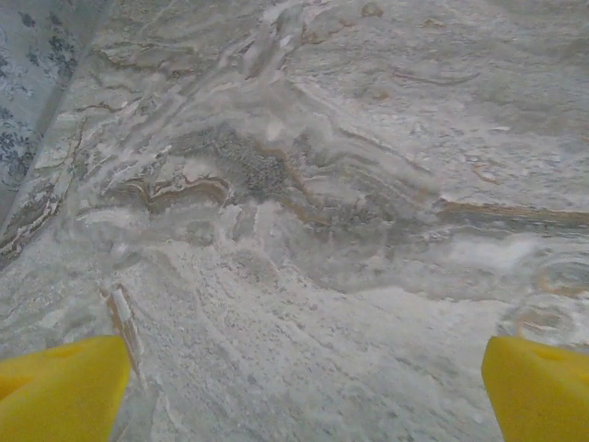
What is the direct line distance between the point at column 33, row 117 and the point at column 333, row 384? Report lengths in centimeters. 35.9 centimeters.
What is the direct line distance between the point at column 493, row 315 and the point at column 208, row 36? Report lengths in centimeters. 26.4 centimeters.
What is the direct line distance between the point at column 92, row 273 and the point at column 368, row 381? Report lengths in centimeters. 16.6 centimeters.
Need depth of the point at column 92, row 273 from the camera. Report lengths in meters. 0.210 meters.
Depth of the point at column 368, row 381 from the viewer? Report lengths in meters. 0.154 meters.
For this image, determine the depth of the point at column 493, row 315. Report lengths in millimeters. 152 millimeters.
